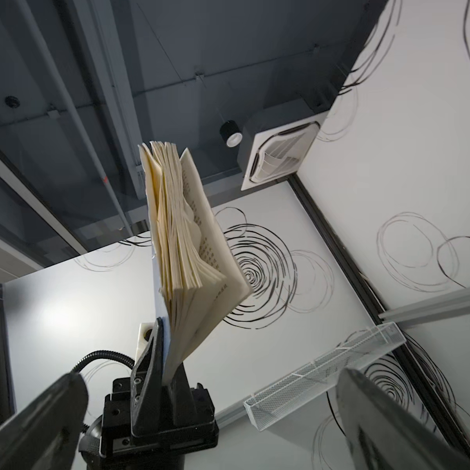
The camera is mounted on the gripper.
Distance from the claw tips to the book is estimated at 79 mm.
